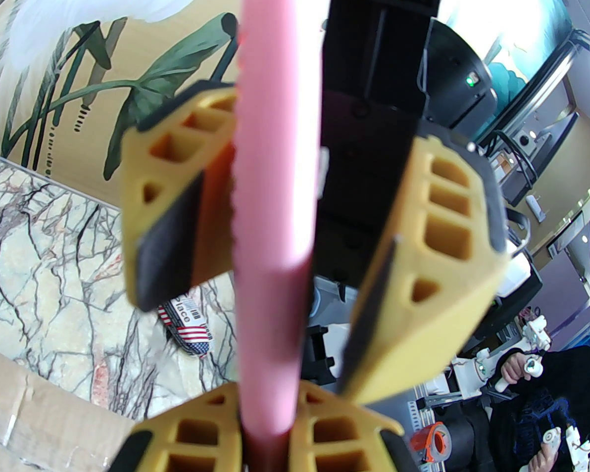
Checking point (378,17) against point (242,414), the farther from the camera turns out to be point (378,17).
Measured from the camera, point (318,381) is 391 millimetres away.
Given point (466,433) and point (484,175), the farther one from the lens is point (466,433).
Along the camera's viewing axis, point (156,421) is 63 millimetres out.
